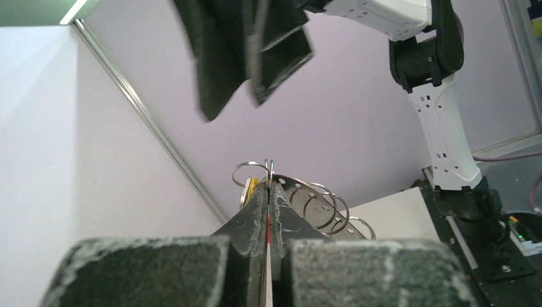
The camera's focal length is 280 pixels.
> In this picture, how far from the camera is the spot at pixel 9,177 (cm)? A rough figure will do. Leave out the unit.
61
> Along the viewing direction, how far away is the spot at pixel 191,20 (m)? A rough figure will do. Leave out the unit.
0.21
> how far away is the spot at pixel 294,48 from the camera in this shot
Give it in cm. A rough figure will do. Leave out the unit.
21
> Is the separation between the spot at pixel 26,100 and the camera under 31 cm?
no
